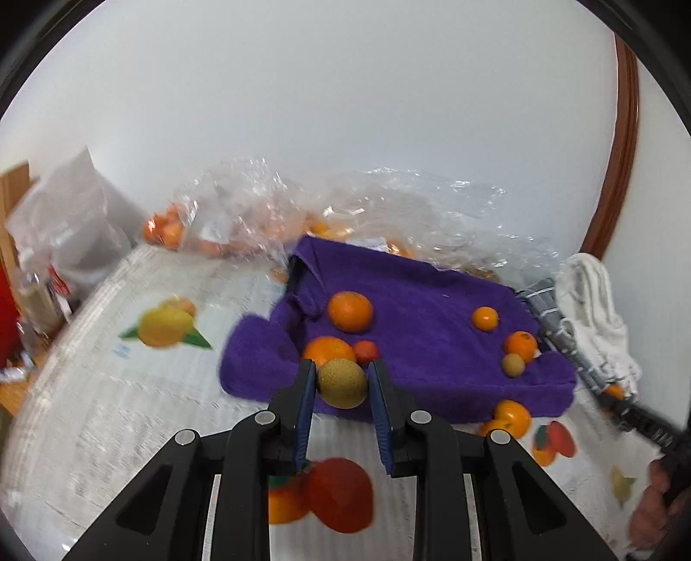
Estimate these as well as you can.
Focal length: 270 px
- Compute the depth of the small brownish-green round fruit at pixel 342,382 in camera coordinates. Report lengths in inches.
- Approximately 4.4 inches.
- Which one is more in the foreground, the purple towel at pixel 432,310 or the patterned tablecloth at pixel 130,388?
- The patterned tablecloth is in front.
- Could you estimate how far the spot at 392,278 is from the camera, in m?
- 0.340 meters, roughly.
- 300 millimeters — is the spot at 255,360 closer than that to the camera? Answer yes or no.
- yes
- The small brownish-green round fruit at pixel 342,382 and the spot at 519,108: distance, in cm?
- Roughly 55.1 centimeters in a straight line.
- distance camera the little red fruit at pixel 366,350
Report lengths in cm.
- It's about 20.6 centimeters away.
